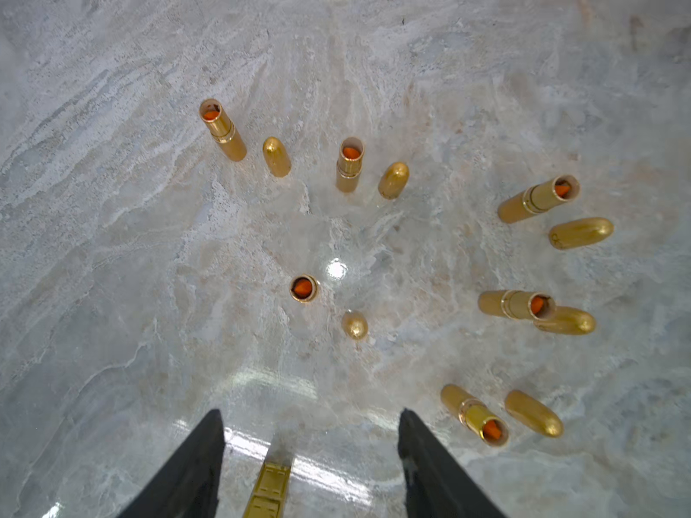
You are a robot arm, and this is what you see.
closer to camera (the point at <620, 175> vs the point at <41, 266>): point at <41, 266>
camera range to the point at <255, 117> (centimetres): 26
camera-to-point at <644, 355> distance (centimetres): 25
